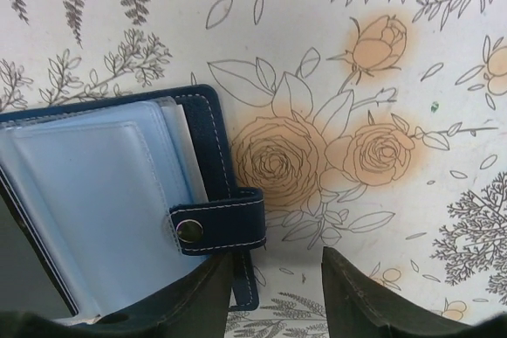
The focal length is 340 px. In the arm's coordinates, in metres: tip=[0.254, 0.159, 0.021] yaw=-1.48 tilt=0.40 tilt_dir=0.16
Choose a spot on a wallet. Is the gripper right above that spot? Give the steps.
Wallet: at (123, 195)
Spot straight below the gripper: (277, 245)
Offset right in the picture ≈ -0.060 m
Offset up in the picture ≈ 0.031 m
Picture right, in the arm's axes = (cos(yaw), sin(yaw)) = (cos(-1.48), sin(-1.48)) = (0.091, -0.996)
Picture up, in the arm's axes = (-sin(yaw), cos(yaw)) = (0.996, 0.091)
Move = offset right × picture right + offset up × picture up = -0.060 × (0.091, -0.996) + 0.031 × (0.996, 0.091) = (0.025, 0.063) m
Goal = tip + move = (0.254, 0.159) + (0.025, 0.063) = (0.279, 0.222) m
Length of the move = √(0.025² + 0.063²) = 0.068 m
Lined up (within 0.02 m)? 0.068 ≥ 0.02, so no
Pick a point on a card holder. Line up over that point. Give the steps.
Card holder: at (228, 223)
Spot straight below the gripper: (277, 245)
Offset right in the picture ≈ -0.018 m
Offset up in the picture ≈ 0.023 m
Picture right, in the arm's axes = (cos(yaw), sin(yaw)) = (cos(-1.48), sin(-1.48)) = (0.091, -0.996)
Picture up, in the arm's axes = (-sin(yaw), cos(yaw)) = (0.996, 0.091)
Move = offset right × picture right + offset up × picture up = -0.018 × (0.091, -0.996) + 0.023 × (0.996, 0.091) = (0.021, 0.020) m
Goal = tip + move = (0.254, 0.159) + (0.021, 0.020) = (0.275, 0.179) m
Length of the move = √(0.021² + 0.020²) = 0.029 m
Lined up to begin with (within 0.02 m)? 0.029 ≥ 0.02, so no
